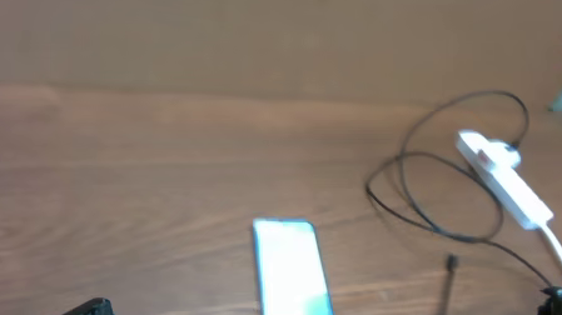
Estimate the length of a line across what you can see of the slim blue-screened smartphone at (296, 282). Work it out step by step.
True span ~ 7.6 cm
Edges: (259, 286), (325, 279)
Span in pixels = sqrt((325 - 259)**2 + (286 - 279)**2) = 66 px
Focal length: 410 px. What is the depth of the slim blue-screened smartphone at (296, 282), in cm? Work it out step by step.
Depth = focal length * true span / span in pixels = 410 * 7.6 / 66 = 47.2 cm
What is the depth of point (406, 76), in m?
0.774
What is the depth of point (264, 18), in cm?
60.3
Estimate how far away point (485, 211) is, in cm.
64.8
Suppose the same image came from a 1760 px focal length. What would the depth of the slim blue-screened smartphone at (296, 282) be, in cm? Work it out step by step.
Depth = focal length * true span / span in pixels = 1760 * 7.6 / 66 = 202.7 cm
